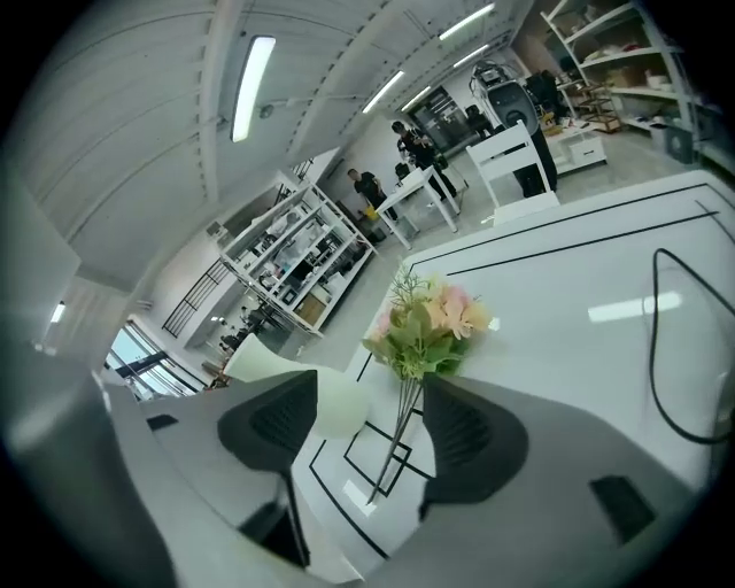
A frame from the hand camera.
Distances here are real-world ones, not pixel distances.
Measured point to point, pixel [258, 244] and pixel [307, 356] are 1.96 m apart.
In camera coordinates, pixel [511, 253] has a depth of 0.24 m.
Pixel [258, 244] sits 2.51 m from the camera.
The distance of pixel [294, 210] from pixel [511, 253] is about 3.06 m.
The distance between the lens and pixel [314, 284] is 2.58 m.
